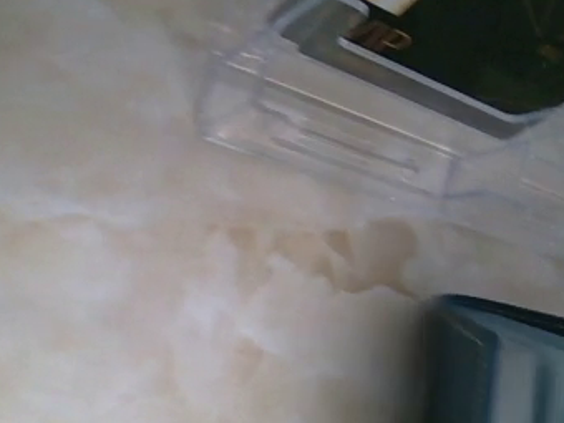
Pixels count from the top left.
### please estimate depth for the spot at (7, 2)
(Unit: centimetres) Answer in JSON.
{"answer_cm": 16.2}

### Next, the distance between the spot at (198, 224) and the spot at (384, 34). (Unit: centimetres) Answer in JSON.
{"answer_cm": 7.3}

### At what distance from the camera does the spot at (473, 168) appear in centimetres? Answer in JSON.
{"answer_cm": 25.1}

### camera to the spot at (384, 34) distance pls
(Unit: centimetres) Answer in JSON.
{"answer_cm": 17.6}

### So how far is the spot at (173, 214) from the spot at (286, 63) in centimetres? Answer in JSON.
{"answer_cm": 5.9}

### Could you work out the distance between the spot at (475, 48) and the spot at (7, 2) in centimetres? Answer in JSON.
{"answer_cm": 12.3}

